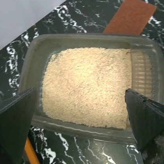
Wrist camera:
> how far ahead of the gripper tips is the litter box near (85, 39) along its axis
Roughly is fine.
10 inches along the approach axis.
